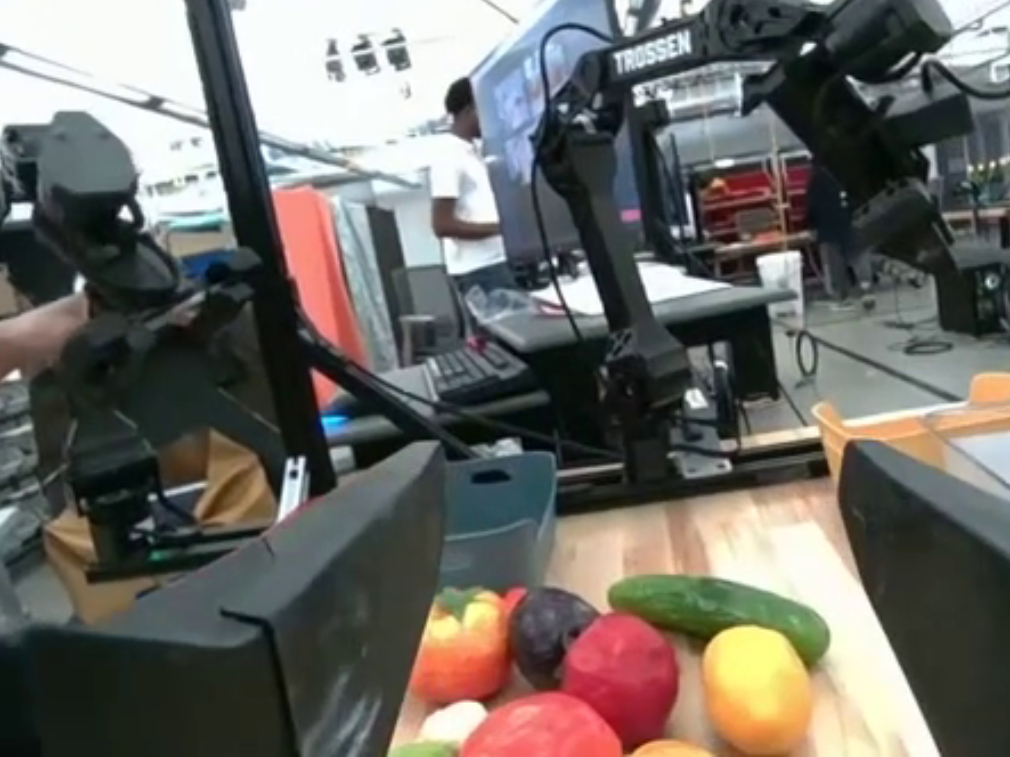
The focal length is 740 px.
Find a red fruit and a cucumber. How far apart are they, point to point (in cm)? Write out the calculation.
Red fruit: pixel (621, 666), depth ≈ 40.5 cm
Cucumber: pixel (687, 605), depth ≈ 50.3 cm
Gap in the image plane ≈ 5.1 cm
Depth gap = 50.3 − 40.5 = 9.8 cm
Distance = √(gap in the image plane² + depth gap²) = √(5.1² + 9.8²) = 11.0 cm
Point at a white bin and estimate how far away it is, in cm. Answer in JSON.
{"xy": [778, 265], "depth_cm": 521.9}
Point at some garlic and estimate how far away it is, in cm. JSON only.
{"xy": [454, 721], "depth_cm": 41.9}
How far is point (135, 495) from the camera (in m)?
0.818
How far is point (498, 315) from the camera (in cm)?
150.5
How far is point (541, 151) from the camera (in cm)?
76.6
